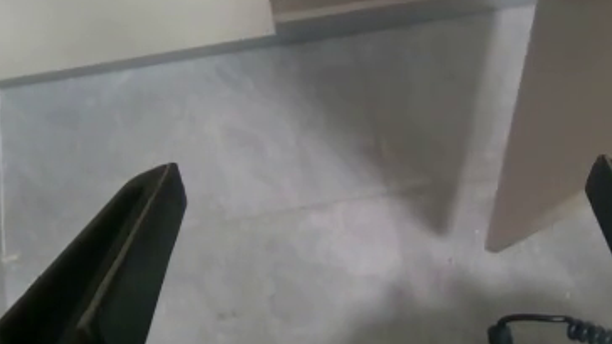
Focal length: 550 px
From where the picture was taken, the grey floor near 315,230 is about seven hundred sixty-four millimetres away.
The camera is separated from point 79,57 by six hundred seventy-eight millimetres.
distance from point 471,202 to the grey floor near 315,230 is roughly two hundred twenty-seven millimetres
The distance of point 276,222 from point 58,203 is about three hundred seven millimetres.
The range from the camera to point 172,76 is eight hundred twenty-seven millimetres.
The distance between the camera and point 276,222 comes out to seven hundred seventy millimetres.
The actual distance between point 587,220 and point 172,76 is close to six hundred thirty-nine millimetres.
